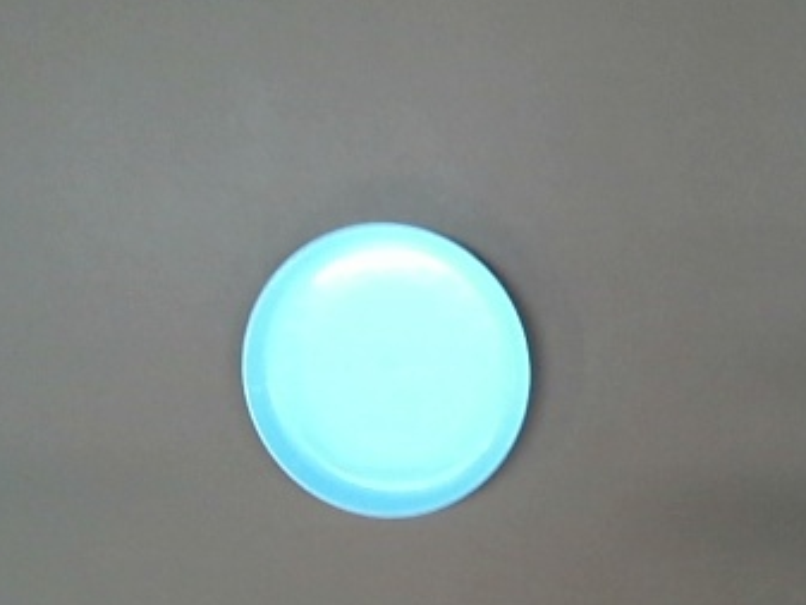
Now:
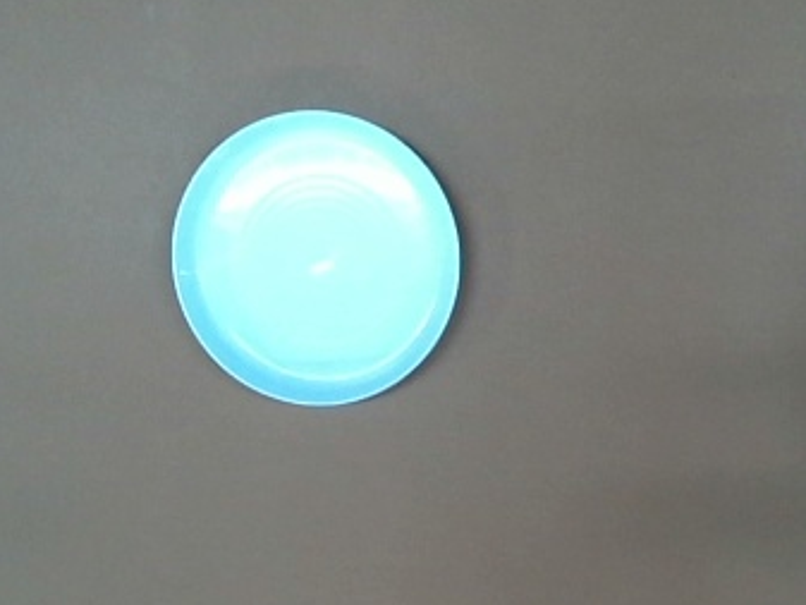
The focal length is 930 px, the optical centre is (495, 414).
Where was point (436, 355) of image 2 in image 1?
[502, 471]
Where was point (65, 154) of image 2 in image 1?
[143, 255]
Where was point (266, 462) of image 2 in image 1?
[327, 566]
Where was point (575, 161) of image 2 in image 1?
[651, 280]
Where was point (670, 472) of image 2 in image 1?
[738, 597]
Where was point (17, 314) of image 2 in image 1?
[90, 409]
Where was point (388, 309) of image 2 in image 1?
[455, 421]
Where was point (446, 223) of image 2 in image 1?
[516, 338]
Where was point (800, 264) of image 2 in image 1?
out of view
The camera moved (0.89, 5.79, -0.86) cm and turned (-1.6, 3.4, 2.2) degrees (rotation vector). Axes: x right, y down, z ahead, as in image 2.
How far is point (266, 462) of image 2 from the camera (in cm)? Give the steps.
Match in image 1: (327, 566)
Lens distortion: small
Without the rotation = (327, 566) rotated by (1.6, -3.4, -2.2) degrees = (276, 549)
Shift in y = 549 - 462 = 87 px
Pixels from centre = 549 - 414 = 135 px
Depth = (focal length * move down - pixels from centre * move ahead) / shift = (930 * 5.79 - 135 * (-0.86)) / 87 = (5384.7 - (-116.1)) / 87 = 5500.8 / 87 = 63.2 cm
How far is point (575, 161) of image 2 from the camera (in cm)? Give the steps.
Match in image 1: (651, 280)
Lens distortion: small
Without the rotation = (651, 280) rotated by (1.6, -3.4, -2.2) degrees = (590, 250)
Shift in y = 250 - 161 = 89 px
Pixels from centre = 250 - 414 = -164 px
Depth = (focal length * move down - pixels from centre * move ahead) / shift = (930 * 5.79 - (-164) * (-0.86)) / 89 = (5384.7 - 141.04) / 89 = 5243.66 / 89 = 58.9 cm
